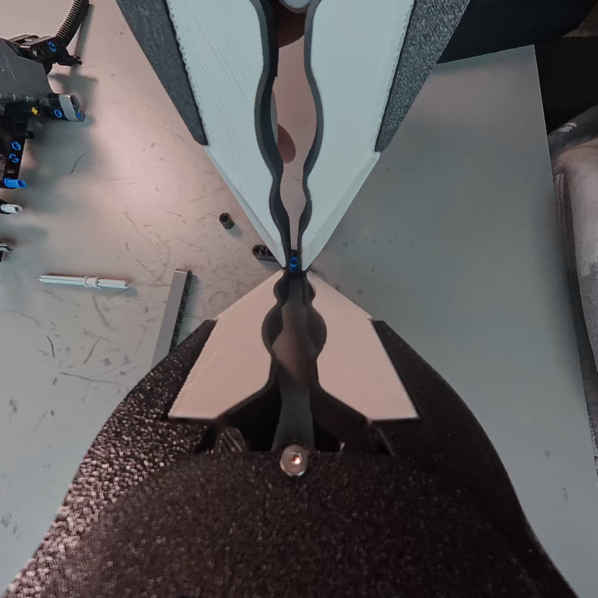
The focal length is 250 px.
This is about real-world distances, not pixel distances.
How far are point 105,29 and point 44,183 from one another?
14.1cm

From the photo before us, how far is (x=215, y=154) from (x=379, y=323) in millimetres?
87

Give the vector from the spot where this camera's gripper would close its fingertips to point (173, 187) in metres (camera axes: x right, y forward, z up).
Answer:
(-0.085, 0.017, 0.061)

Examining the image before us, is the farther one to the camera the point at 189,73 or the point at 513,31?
the point at 513,31

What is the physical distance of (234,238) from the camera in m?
0.161

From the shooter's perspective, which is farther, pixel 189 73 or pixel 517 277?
pixel 517 277

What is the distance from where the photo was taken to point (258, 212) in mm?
106

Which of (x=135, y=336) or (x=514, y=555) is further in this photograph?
(x=135, y=336)

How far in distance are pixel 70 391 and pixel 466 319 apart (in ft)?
0.761

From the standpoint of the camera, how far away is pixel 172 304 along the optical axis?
14.7 centimetres

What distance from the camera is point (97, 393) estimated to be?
0.142m

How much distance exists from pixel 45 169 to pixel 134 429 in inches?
8.49

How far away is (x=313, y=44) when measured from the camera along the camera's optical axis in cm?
6.8

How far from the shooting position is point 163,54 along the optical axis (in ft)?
0.239

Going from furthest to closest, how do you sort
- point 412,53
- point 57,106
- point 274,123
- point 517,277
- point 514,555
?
1. point 57,106
2. point 517,277
3. point 274,123
4. point 412,53
5. point 514,555

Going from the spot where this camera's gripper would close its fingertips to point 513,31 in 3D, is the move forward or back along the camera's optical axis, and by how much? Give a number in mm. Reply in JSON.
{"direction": "forward", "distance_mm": 26}

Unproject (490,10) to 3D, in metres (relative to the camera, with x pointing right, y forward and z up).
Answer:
(0.131, 0.171, 0.197)

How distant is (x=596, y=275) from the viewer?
12.9 centimetres

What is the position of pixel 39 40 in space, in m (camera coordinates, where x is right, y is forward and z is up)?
(-0.173, 0.167, 0.173)

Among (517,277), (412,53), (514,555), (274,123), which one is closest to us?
(514,555)

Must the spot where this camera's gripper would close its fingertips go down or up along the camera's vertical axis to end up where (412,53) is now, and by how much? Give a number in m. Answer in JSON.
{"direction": "up", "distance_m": 0.051}

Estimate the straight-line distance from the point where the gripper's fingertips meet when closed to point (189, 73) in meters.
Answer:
0.099

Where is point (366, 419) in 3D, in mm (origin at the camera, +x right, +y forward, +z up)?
(17, 64, -31)

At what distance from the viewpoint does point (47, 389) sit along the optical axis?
0.143 meters

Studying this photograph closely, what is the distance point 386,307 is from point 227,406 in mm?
112

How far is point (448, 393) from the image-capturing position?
7.0cm

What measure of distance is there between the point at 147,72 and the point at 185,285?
17.6cm
